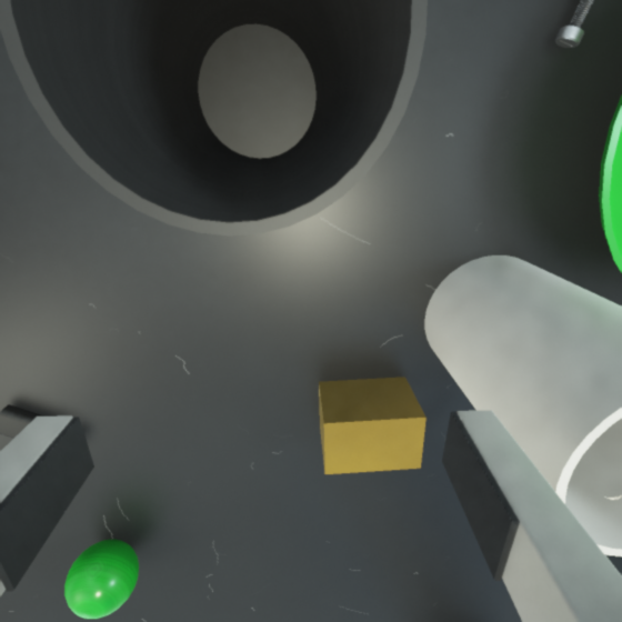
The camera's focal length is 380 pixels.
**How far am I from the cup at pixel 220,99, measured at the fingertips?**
Around 5.5 inches, I'd say.

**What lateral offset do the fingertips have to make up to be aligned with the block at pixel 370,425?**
Around 1.7 inches right.

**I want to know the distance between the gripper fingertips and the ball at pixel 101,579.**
8.6 inches in a straight line.

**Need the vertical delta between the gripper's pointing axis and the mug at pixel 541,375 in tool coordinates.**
A correction of 0.2 inches up.

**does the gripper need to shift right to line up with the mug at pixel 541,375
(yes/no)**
yes

